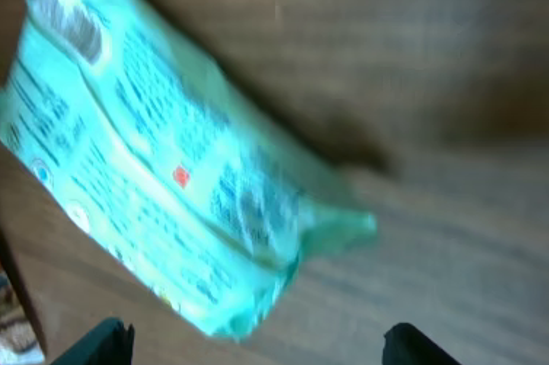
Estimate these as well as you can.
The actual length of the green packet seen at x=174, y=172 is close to 11 centimeters.
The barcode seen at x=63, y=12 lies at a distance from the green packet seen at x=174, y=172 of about 6 centimeters.
